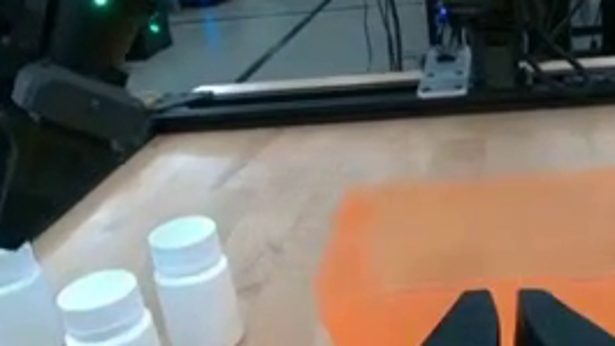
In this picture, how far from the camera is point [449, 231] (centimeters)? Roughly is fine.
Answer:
roughly 44 cm
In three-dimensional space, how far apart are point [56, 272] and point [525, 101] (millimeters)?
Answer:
roughly 443 mm
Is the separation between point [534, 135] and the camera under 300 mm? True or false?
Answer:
false
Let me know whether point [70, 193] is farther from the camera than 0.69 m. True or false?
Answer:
false
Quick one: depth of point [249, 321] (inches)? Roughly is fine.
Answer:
roughly 18 in
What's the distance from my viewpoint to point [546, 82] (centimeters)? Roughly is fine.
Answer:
roughly 73 cm
